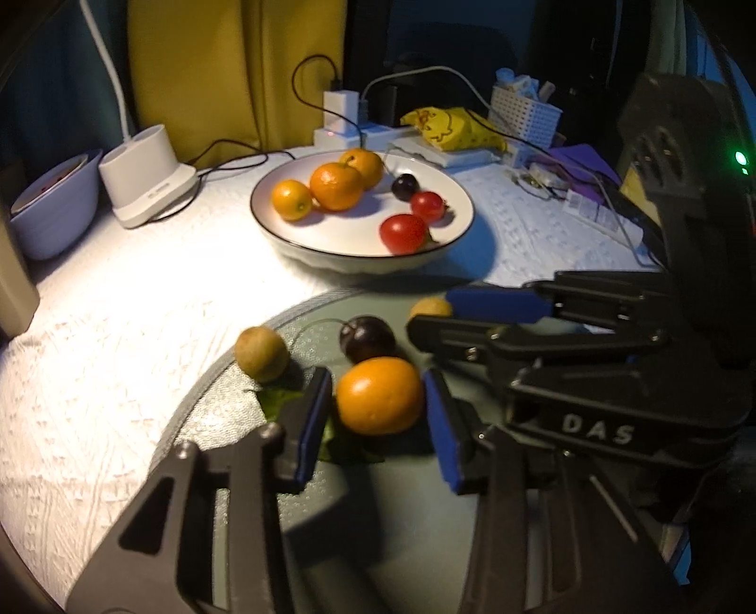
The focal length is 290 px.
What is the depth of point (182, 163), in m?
0.277
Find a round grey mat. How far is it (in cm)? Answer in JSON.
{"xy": [213, 406], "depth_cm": 12.0}
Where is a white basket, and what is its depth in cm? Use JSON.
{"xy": [525, 114], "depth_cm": 33.9}
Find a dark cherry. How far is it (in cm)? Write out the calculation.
Position in the image: (367, 336)
Opposite edges: (339, 343), (393, 333)
Apparent span = sqrt((393 - 339)^2 + (343 - 333)^2) = 55 px
Physical span ≈ 2.5 cm
Depth = focal length * physical span / apparent span = 290 * 2.5 / 55 = 13.2 cm
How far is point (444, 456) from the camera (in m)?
0.080
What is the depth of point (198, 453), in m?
0.064
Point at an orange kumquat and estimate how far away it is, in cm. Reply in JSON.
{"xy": [379, 396], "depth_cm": 10.4}
